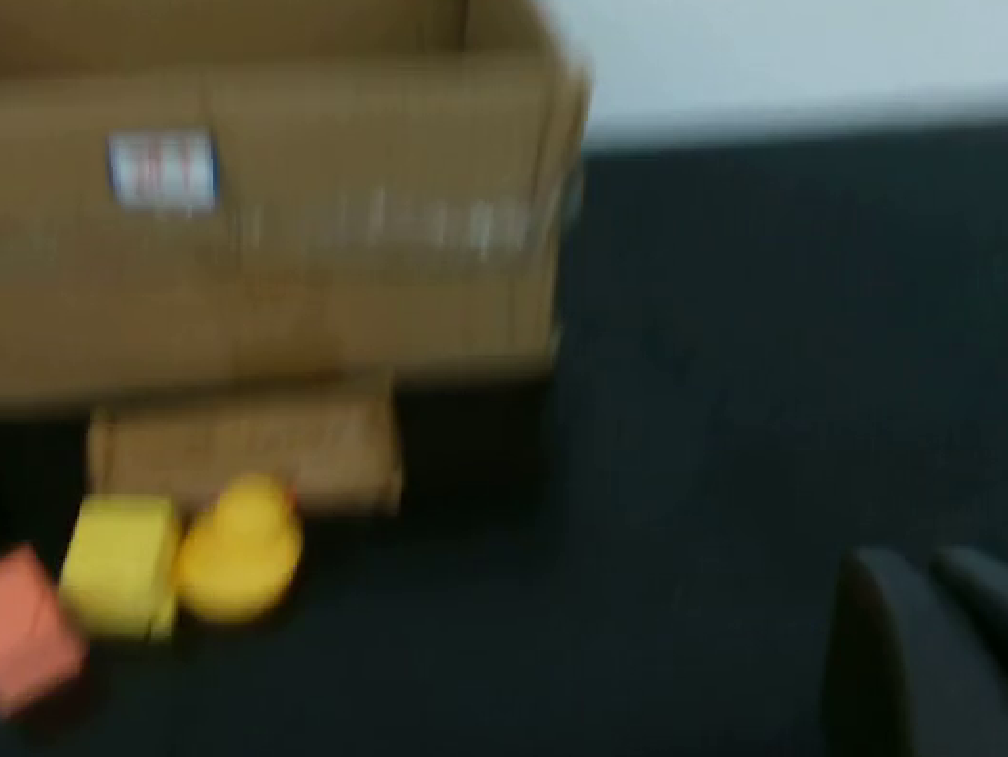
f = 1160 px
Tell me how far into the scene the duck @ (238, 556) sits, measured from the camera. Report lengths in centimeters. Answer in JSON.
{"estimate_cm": 46.3}
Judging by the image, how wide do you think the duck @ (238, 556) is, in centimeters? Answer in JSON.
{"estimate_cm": 4.8}
